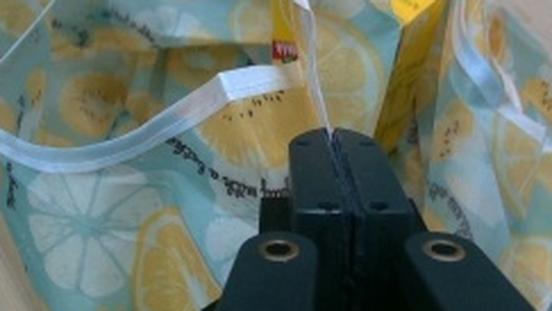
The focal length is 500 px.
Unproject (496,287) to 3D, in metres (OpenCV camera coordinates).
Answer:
(0.028, 0.017, 0.062)

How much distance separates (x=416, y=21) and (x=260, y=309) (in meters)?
0.158

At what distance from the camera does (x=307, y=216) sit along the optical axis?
0.261ft

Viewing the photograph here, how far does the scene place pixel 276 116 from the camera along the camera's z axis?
166 millimetres

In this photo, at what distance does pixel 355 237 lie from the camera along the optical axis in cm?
8.0

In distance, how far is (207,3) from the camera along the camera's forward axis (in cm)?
19.0

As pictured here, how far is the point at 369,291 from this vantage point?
0.079 meters

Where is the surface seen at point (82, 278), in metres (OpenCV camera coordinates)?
(-0.071, 0.045, 0.184)

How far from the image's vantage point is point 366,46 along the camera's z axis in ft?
0.558

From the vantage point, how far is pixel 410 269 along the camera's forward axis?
0.069 meters

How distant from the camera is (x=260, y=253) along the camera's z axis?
7.1cm

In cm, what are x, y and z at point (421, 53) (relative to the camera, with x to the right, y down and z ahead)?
(6.3, -4.4, 21.0)

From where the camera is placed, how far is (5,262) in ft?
0.800
